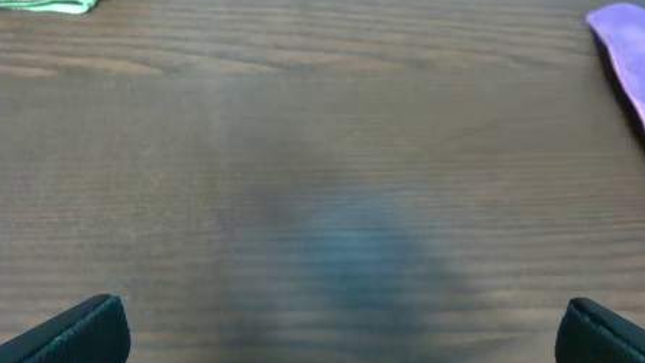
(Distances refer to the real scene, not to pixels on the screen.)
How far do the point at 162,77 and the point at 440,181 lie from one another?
0.590 feet

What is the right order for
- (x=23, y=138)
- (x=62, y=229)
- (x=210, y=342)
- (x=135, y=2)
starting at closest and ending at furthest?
(x=210, y=342)
(x=62, y=229)
(x=23, y=138)
(x=135, y=2)

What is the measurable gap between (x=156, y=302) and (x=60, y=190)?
0.270ft

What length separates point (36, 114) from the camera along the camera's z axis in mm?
268

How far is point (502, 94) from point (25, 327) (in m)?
0.29

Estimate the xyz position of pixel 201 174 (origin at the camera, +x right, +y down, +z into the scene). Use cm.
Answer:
(-6.4, -0.4, 25.4)

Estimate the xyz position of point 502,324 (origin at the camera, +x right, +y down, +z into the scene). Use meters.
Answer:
(0.084, 0.066, 0.218)

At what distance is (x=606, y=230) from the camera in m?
0.25

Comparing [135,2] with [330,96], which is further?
[135,2]

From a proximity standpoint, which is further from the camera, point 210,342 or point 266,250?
point 266,250

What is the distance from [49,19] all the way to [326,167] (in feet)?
0.71

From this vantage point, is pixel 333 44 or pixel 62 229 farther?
pixel 333 44

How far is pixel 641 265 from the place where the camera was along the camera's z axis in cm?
24.1

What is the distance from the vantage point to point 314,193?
0.25 meters

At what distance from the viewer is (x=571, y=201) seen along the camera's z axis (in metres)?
0.26

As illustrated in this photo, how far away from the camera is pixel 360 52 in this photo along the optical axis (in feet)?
1.05

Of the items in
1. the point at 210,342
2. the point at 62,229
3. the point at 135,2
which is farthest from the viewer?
the point at 135,2

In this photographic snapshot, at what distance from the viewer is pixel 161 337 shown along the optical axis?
0.671ft

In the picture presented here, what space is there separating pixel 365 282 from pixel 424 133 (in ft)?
0.34

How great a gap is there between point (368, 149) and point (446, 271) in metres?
0.08

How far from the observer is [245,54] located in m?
0.31

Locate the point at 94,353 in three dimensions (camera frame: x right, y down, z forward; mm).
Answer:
(-41, 31, 87)

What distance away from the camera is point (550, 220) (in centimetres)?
25.3
